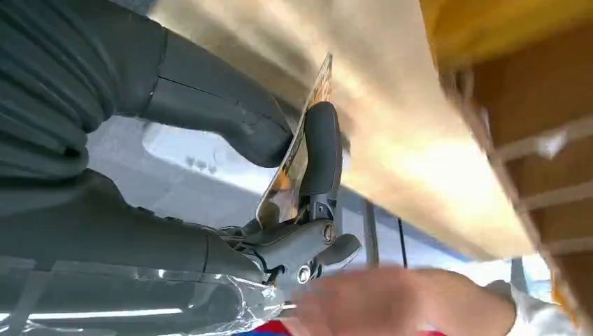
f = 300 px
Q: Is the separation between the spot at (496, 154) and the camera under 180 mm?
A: yes
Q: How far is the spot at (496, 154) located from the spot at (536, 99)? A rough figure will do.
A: 25 mm
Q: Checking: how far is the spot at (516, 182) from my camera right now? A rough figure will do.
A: 116 mm
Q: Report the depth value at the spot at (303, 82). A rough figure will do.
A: 204 mm
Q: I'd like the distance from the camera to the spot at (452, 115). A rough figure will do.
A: 226 mm
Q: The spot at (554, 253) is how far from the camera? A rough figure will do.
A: 128 mm
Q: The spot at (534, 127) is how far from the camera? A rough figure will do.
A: 104 mm
